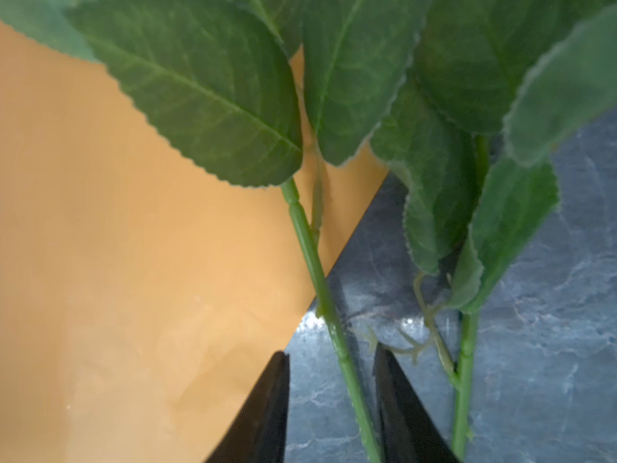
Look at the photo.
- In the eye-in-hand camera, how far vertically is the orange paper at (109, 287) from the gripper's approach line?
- Around 0.6 centimetres up, I think.
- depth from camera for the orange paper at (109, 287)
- Approximately 11.7 centimetres.
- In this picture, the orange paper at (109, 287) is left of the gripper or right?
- For the orange paper at (109, 287), it's left.
